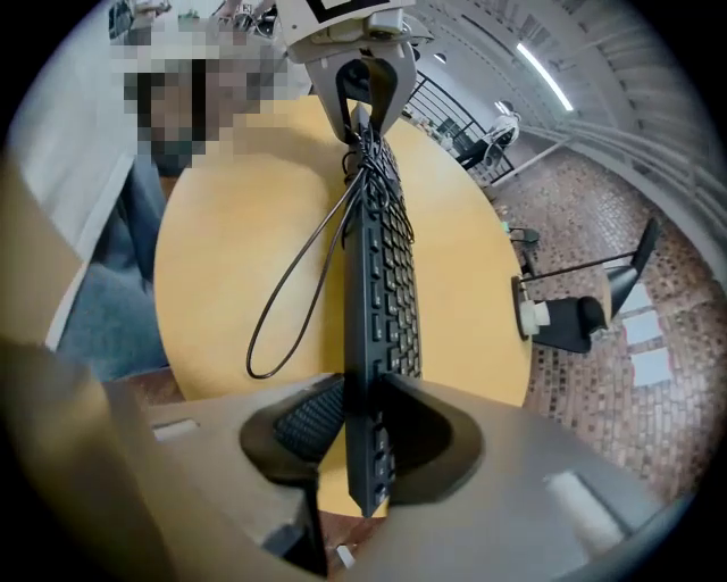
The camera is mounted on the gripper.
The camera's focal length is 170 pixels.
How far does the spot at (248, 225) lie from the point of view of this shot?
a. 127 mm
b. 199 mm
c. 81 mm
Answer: a. 127 mm
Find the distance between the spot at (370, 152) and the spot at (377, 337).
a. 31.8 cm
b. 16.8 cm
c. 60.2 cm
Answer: b. 16.8 cm
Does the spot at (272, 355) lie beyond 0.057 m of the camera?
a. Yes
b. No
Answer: a. Yes
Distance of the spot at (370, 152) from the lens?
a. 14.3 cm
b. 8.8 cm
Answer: a. 14.3 cm
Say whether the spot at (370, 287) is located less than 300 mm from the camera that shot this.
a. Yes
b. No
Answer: a. Yes
